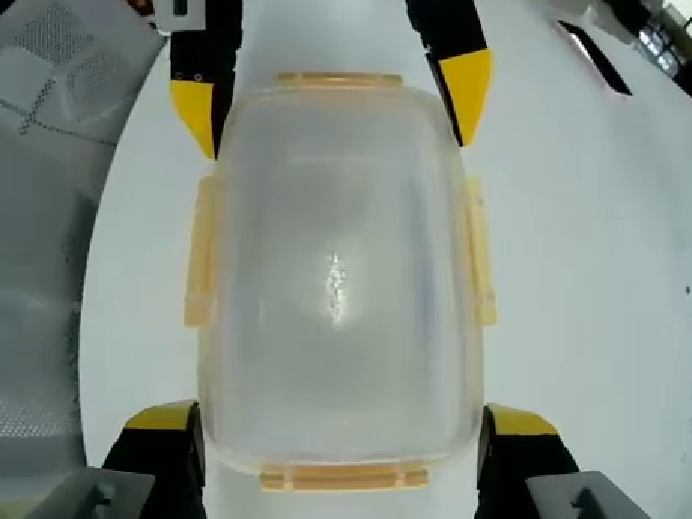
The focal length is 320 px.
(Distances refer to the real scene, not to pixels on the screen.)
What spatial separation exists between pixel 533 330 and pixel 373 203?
138 millimetres

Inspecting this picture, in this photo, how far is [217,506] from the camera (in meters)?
0.145

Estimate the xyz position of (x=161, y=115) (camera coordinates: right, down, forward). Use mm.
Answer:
(-152, -122, 214)

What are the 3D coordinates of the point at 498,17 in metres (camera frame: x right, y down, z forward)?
(0.198, -0.311, 0.285)

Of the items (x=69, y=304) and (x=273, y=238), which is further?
(x=69, y=304)

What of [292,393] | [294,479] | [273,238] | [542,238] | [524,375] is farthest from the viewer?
[542,238]

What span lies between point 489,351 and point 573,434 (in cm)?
11.0

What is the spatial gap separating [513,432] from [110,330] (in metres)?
0.230

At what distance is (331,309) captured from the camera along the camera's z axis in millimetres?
147

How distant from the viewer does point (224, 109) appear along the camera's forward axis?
12.1 centimetres

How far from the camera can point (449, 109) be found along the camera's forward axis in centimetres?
11.7

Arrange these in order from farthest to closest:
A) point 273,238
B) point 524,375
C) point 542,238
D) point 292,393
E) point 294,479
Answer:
point 542,238
point 524,375
point 273,238
point 292,393
point 294,479

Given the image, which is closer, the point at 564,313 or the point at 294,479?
the point at 294,479

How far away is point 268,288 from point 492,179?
0.571 feet

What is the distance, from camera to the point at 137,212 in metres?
0.191

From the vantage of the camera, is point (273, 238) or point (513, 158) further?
point (513, 158)

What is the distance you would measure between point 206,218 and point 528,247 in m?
0.203

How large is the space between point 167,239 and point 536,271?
253mm

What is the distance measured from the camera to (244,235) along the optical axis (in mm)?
151

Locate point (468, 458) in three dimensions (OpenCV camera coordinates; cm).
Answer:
(7.9, 12.4, 16.2)

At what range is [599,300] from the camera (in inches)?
7.63

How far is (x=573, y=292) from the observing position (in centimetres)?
19.4

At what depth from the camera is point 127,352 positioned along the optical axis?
166 mm
